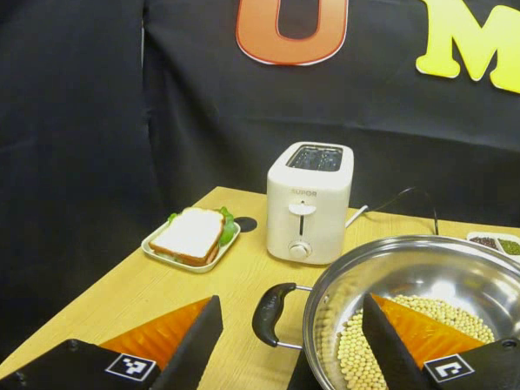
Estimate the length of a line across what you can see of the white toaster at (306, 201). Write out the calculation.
Real size ≈ 11.2 cm
Edge pixels: (267, 197), (348, 207)
Size in the image = sqrt((348 - 267)^2 + (207 - 197)^2) = 82 px
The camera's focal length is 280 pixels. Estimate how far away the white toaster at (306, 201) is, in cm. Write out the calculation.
Depth = focal length * real size / size in the image = 280 * 11.2 / 82 = 38.2 cm
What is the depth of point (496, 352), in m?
0.061
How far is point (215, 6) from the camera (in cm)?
54.4
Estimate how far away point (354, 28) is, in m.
0.550
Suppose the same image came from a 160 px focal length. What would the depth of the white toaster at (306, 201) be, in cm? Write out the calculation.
Depth = focal length * real size / size in the image = 160 * 11.2 / 82 = 21.9 cm
